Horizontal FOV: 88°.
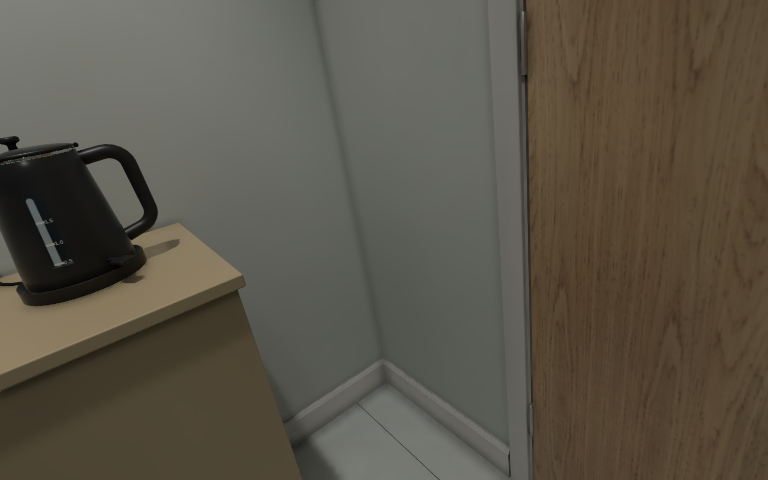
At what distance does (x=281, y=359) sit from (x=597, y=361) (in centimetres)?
84.5

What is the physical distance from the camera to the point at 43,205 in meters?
0.571

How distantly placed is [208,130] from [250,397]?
2.018ft

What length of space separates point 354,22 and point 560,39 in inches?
20.42

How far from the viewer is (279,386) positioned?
3.936 ft

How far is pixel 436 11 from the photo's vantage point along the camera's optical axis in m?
0.735

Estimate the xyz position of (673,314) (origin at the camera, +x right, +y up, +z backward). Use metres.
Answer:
(0.437, -0.112, -0.597)

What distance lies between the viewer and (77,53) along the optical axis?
2.491 feet

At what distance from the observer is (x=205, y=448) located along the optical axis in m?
0.630

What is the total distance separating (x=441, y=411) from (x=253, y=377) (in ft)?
2.477

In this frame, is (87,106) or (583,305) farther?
(87,106)

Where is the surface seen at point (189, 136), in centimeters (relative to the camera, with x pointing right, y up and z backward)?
(-44.6, 23.7, -90.7)

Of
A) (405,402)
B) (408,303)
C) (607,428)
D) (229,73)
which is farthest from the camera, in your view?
(405,402)

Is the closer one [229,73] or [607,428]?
[607,428]

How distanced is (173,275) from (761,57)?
81.3 centimetres

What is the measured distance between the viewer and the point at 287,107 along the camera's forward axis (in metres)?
1.033

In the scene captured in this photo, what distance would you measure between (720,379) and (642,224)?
0.251 meters

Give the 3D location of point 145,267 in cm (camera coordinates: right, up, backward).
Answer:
(-41.3, -4.8, -68.4)

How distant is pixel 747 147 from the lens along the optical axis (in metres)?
0.465

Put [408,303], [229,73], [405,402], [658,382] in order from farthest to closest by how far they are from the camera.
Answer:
[405,402] → [408,303] → [229,73] → [658,382]

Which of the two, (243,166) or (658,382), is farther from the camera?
(243,166)

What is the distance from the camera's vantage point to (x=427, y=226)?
38.56 inches

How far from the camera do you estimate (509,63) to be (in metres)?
0.645
